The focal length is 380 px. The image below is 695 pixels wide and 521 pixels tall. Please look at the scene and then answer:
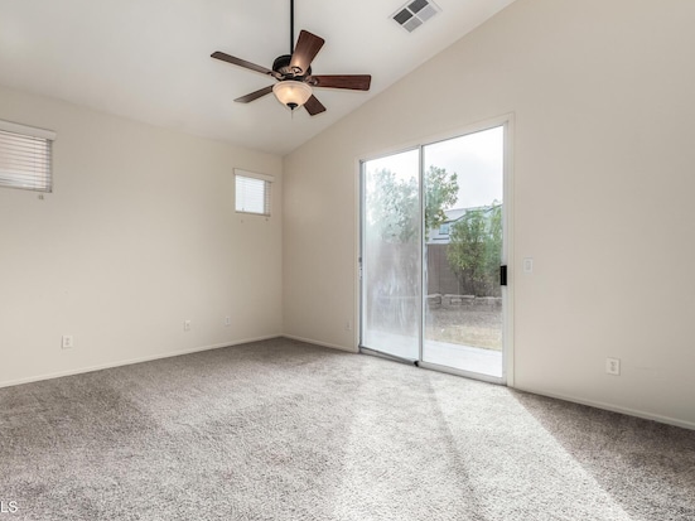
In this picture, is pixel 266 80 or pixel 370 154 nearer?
pixel 266 80

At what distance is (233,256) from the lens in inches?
198

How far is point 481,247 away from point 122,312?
378cm

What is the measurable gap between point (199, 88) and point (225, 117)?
580mm

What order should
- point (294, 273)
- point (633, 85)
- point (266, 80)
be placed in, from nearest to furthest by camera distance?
1. point (633, 85)
2. point (266, 80)
3. point (294, 273)

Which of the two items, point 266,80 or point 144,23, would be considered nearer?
point 144,23

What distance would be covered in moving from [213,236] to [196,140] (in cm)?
119

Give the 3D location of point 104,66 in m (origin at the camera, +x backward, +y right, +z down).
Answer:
(-3.24, -2.13, -1.69)

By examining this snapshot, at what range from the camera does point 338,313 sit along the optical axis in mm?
4872

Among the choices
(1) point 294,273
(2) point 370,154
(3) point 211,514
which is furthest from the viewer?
(1) point 294,273

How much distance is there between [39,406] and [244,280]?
2.65m

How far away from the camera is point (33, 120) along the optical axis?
3412mm

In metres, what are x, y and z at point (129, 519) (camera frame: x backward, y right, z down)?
(-1.62, -0.96, 1.13)

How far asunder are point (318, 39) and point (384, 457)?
2474mm

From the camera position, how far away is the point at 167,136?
14.3 ft

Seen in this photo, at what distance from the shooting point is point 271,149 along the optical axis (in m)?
5.32

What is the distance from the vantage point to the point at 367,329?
184 inches

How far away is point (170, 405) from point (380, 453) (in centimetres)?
172

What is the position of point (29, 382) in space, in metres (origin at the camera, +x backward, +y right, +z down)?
(-3.37, -2.92, 1.13)

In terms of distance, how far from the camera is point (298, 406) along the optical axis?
2943 millimetres

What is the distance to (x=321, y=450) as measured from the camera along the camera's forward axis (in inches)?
88.8

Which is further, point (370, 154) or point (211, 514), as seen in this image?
point (370, 154)

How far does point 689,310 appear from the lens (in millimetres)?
2651
